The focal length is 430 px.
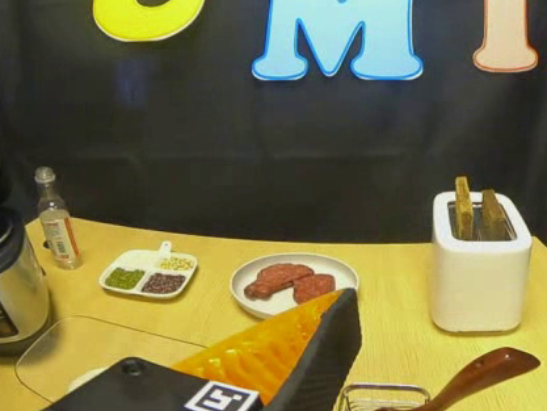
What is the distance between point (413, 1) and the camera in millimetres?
778

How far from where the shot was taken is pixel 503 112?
0.83 meters

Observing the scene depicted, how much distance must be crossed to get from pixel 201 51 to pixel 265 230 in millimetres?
459

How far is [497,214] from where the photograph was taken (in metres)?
0.46

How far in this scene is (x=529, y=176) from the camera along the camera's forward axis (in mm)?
882

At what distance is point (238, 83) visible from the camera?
0.87m

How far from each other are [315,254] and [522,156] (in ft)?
1.82

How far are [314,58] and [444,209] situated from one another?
1.577ft

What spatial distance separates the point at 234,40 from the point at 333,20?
22.2cm

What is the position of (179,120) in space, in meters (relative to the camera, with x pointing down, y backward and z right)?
(-0.193, -0.909, -0.219)

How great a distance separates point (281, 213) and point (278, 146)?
0.17 metres

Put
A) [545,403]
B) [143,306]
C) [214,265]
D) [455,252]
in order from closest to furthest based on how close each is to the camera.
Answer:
[545,403] < [455,252] < [143,306] < [214,265]

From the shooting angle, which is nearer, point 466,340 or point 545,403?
point 545,403

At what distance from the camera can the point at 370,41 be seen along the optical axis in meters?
0.81

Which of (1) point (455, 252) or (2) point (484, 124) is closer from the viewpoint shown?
(1) point (455, 252)

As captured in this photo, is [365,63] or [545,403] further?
[365,63]

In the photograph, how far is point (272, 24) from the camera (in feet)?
2.71

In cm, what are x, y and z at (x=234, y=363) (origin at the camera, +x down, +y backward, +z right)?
(5.1, -11.5, -1.6)

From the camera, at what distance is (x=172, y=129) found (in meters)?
0.92

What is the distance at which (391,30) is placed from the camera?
80.0 centimetres

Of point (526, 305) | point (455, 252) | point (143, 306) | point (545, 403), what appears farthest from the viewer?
point (143, 306)

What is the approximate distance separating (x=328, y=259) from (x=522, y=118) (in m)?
0.59

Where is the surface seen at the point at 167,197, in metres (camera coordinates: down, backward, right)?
(-0.008, -0.969, -0.253)
